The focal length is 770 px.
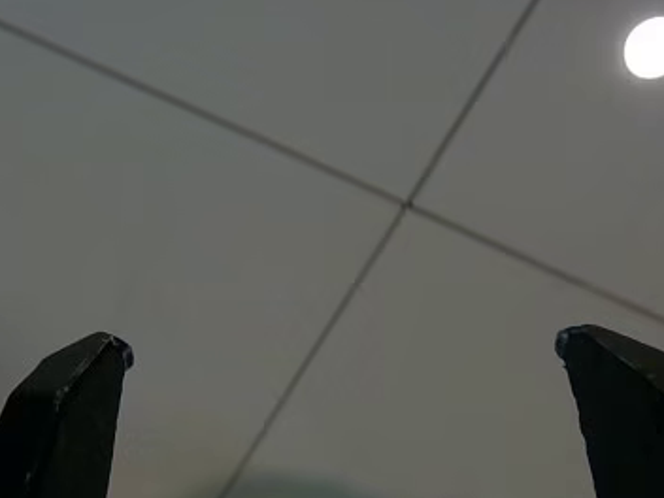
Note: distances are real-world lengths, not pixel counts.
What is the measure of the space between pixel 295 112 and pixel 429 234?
16.8cm

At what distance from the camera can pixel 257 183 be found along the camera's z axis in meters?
0.681

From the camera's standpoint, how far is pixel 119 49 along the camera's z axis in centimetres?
61.2

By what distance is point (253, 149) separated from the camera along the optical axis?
660 millimetres

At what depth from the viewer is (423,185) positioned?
2.200 feet

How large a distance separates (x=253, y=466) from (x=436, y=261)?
335 millimetres

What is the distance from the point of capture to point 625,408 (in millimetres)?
96

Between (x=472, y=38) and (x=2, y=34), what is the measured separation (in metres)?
0.376

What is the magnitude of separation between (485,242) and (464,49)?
17.8 cm

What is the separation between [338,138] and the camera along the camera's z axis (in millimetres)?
651

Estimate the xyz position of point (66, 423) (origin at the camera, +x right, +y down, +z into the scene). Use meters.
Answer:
(-0.029, 0.019, 0.082)

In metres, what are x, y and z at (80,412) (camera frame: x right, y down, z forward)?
(-0.029, 0.019, 0.087)

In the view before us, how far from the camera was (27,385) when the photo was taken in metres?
0.086

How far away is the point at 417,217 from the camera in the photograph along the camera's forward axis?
2.293 ft

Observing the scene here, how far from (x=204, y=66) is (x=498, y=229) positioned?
11.43 inches

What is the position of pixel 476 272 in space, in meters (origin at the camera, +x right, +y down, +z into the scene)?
(0.131, 0.022, 0.719)

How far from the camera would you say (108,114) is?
2.121ft
